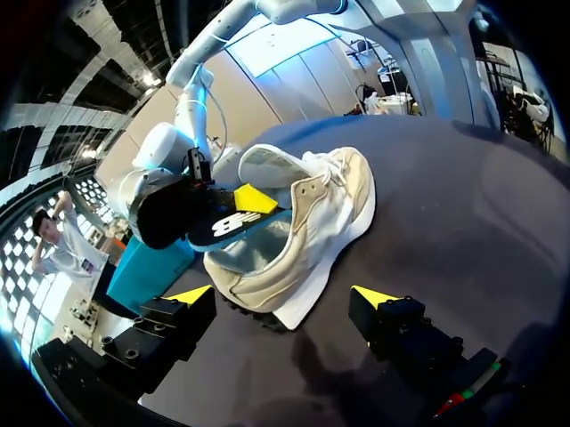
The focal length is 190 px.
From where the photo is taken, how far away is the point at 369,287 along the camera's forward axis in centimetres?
17.8

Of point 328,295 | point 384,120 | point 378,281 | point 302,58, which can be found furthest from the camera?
point 302,58

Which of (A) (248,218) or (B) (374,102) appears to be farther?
(B) (374,102)

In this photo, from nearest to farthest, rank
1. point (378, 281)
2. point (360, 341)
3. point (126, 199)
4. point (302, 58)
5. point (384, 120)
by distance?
1. point (360, 341)
2. point (378, 281)
3. point (126, 199)
4. point (384, 120)
5. point (302, 58)

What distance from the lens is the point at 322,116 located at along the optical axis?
229.8cm

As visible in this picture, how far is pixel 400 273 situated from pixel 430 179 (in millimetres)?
156

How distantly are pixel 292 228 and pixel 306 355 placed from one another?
0.455 feet

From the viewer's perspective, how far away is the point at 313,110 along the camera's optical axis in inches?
86.80

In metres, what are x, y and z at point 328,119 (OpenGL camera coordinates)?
(0.165, 0.361, -0.610)

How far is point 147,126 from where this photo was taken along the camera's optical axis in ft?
5.491

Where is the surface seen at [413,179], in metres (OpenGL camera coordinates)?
(0.199, 0.059, -0.233)

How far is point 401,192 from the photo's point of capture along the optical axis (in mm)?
233

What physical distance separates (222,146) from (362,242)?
201.2 cm

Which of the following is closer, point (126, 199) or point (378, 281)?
point (378, 281)

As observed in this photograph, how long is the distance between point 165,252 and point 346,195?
1.394 feet

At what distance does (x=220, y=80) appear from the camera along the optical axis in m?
1.641

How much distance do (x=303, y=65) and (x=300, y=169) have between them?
8.449ft

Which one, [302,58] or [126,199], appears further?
[302,58]

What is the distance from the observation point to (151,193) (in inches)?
6.38

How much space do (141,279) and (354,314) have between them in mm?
519

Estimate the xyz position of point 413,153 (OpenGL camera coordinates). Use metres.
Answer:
(0.234, 0.116, -0.265)

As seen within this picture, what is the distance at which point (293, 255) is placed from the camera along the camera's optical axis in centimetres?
16.6

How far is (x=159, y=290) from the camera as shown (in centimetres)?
41.4
